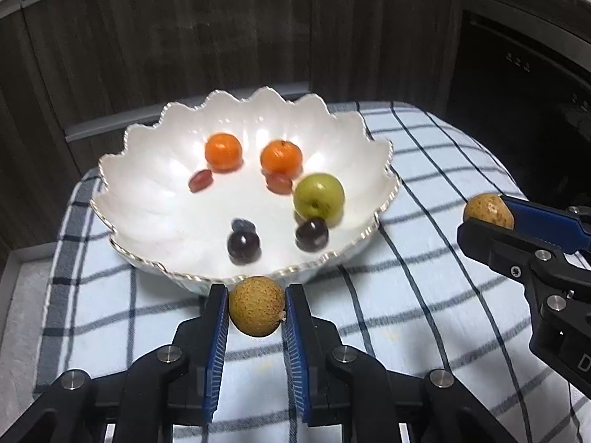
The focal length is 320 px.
- If the small brown speckled fruit near [255, 304] were put where the green fruit near [319, 193] is and the green fruit near [319, 193] where the small brown speckled fruit near [255, 304] is, would the green fruit near [319, 193] be moving away from the camera?
- no
- If paint floods the photo upward from the bottom, does the small brown speckled fruit near [255, 304] stay clear of it longer than the green fruit near [319, 193]?
- no
